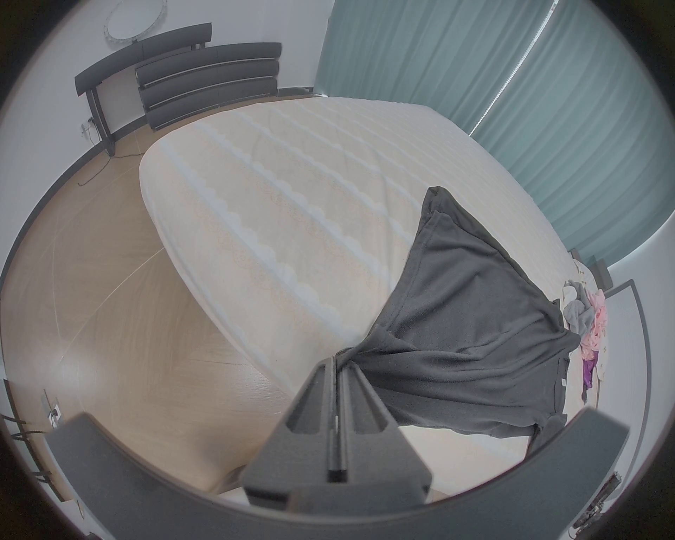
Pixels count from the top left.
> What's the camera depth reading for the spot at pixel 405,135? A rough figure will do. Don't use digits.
forty-one centimetres
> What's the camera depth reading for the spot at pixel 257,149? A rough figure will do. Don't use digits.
twenty-four centimetres
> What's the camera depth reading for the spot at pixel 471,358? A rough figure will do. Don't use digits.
sixteen centimetres
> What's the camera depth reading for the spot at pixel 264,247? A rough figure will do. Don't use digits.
seventeen centimetres
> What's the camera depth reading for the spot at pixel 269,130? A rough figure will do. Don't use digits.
twenty-seven centimetres
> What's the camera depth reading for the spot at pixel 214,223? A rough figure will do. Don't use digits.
seventeen centimetres
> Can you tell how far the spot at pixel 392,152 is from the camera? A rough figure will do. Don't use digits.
thirty-four centimetres
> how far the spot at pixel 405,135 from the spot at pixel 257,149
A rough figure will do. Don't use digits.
forty centimetres
